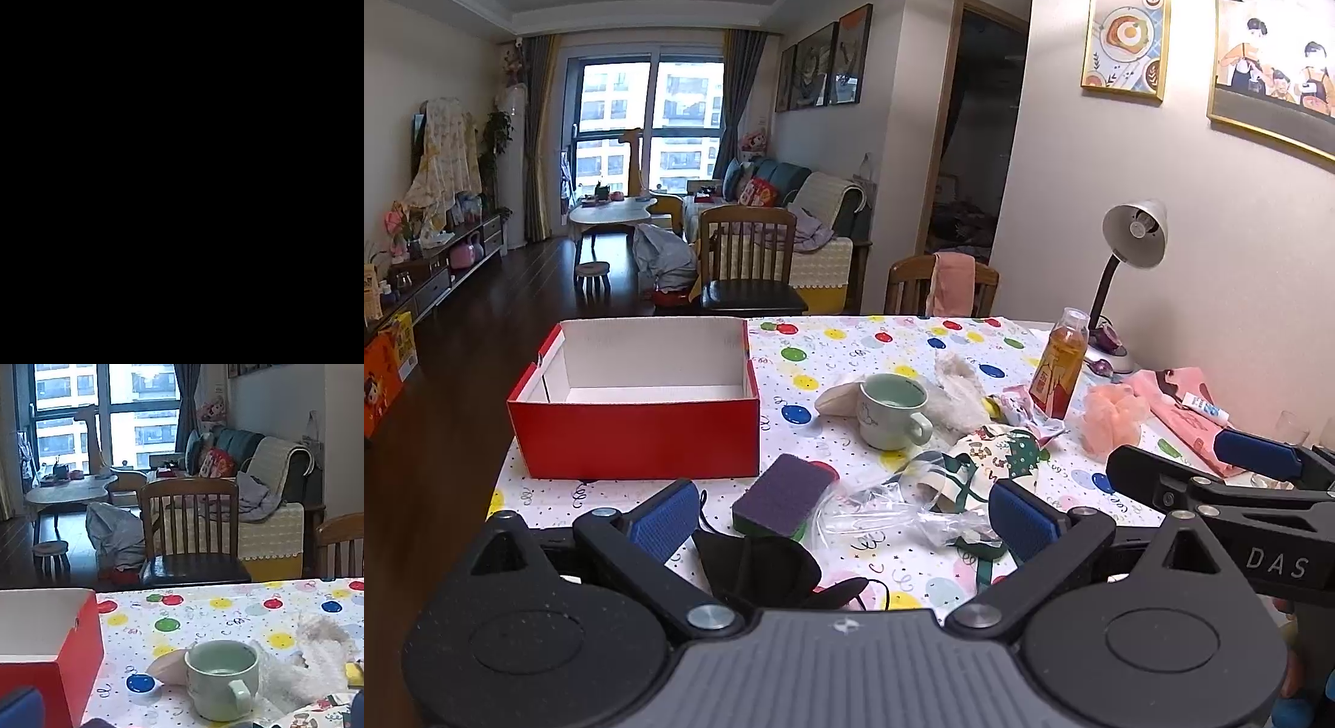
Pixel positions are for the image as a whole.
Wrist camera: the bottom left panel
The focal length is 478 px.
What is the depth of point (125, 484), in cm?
478.7
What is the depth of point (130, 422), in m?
5.156
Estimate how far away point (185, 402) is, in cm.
496.9
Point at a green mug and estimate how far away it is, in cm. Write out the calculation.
Location: (223, 679)
Endpoints: (188, 681), (259, 681)
Apparent span = 259 − 188 = 71 px
Actual span ≈ 8.1 cm
Distance = focal length × actual span ÷ apparent span = 478 × 8.1 ÷ 71 = 54.5 cm
